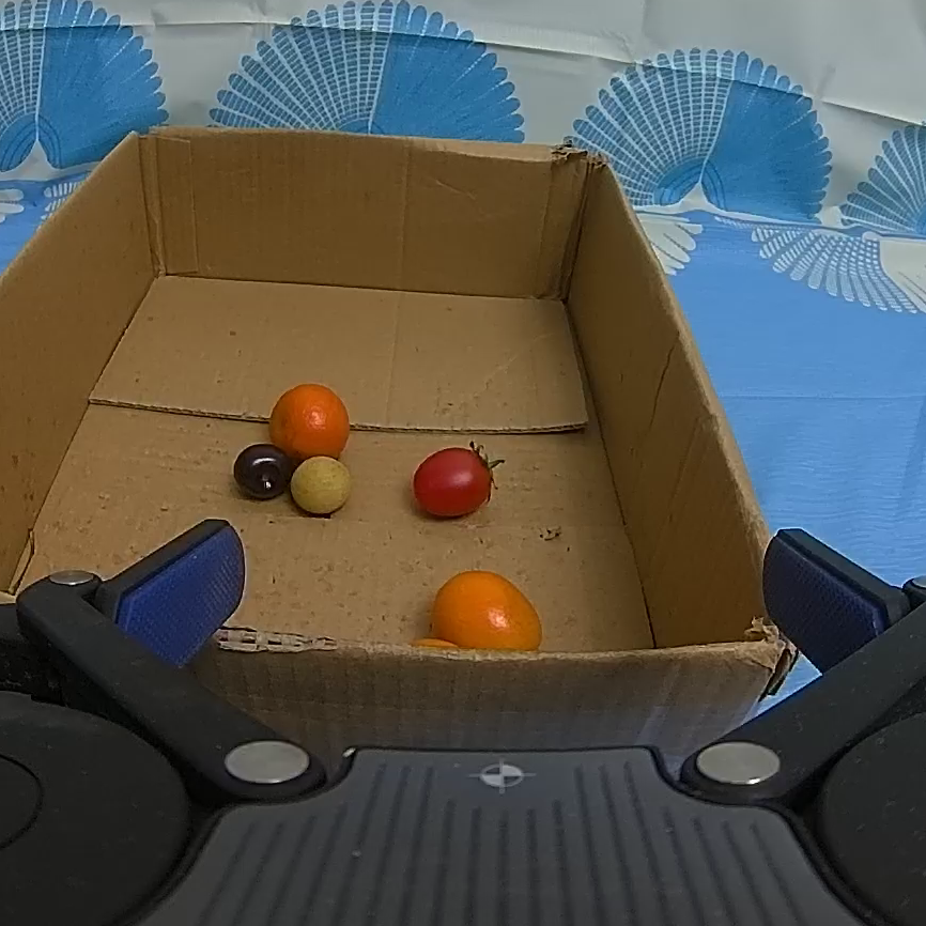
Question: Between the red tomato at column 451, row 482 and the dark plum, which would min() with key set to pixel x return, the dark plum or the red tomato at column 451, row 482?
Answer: the dark plum

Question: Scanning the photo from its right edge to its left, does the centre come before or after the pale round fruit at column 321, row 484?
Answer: before

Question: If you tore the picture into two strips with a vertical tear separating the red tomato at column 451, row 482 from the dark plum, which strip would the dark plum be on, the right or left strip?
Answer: left

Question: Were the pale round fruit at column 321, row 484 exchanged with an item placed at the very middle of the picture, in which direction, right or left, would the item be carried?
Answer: left

